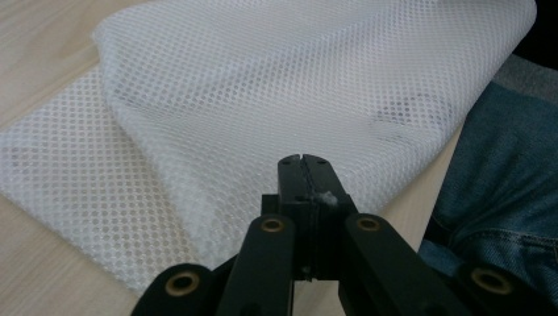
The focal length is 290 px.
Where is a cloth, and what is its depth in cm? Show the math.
Pixel: (234, 83)
Opposite edges: (6, 193), (533, 14)
Size in pixels = sqrt((533 - 6)^2 + (193 - 14)^2) = 557 px
Actual size: about 34.9 cm
Distance = focal length * actual size / size in pixels = 290 * 34.9 / 557 = 18.2 cm
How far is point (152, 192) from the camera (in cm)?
14.7
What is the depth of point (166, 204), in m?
0.145
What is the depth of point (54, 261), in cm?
12.5
